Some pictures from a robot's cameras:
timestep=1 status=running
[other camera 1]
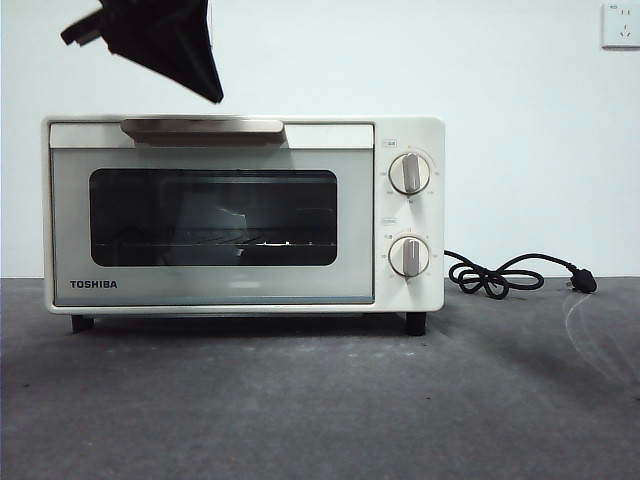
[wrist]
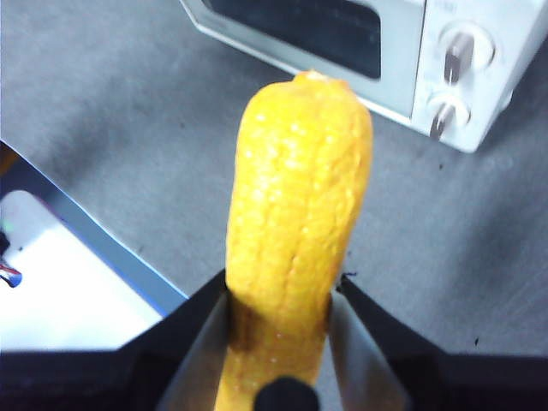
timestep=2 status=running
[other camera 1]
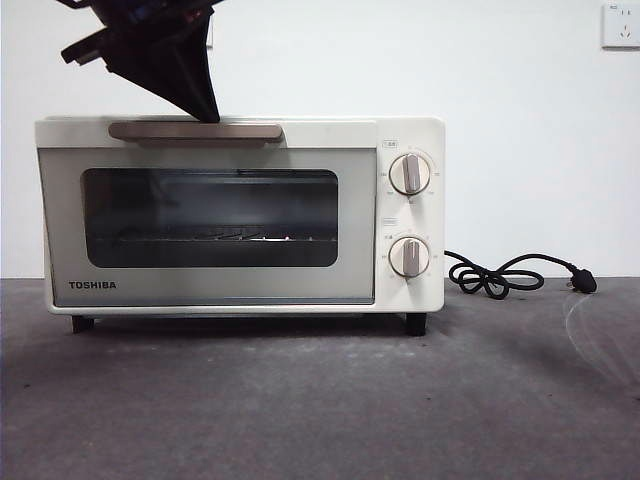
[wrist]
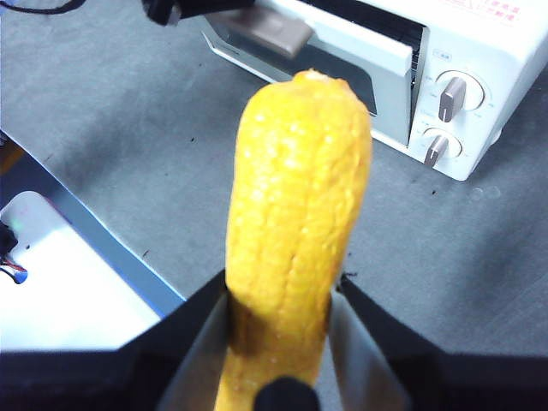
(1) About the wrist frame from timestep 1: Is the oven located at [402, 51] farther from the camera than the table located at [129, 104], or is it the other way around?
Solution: The table.
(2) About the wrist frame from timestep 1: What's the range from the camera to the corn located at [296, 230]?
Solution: 9.9 cm.
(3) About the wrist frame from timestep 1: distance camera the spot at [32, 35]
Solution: 61.0 cm.
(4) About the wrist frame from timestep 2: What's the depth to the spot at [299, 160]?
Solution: 9.4 cm.
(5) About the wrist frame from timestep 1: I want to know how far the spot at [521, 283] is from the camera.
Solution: 34.3 cm.
